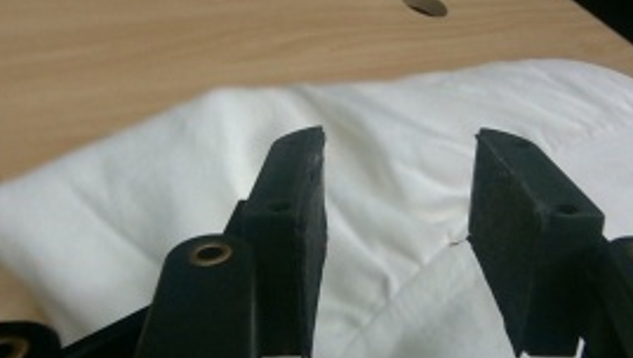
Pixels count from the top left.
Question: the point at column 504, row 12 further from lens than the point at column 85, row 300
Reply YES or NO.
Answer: YES

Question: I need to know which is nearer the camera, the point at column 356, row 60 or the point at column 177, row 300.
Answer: the point at column 177, row 300

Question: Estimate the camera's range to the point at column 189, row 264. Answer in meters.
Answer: about 0.073m

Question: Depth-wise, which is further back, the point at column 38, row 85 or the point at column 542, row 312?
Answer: the point at column 38, row 85

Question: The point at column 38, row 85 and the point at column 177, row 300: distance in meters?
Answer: about 0.283m

